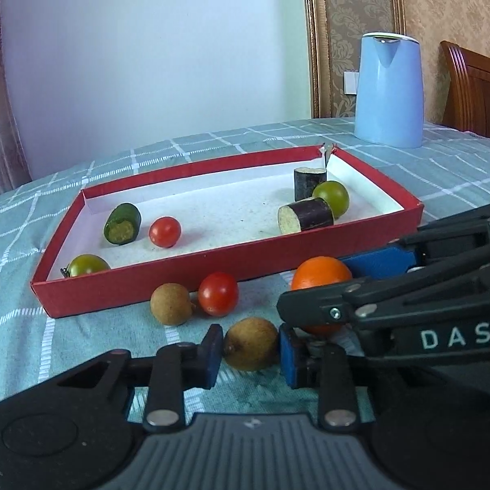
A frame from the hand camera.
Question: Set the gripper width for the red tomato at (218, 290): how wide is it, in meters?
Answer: 0.024 m.

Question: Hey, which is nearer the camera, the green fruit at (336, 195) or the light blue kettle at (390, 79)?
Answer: The green fruit.

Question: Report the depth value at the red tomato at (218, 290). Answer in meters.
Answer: 0.179 m.

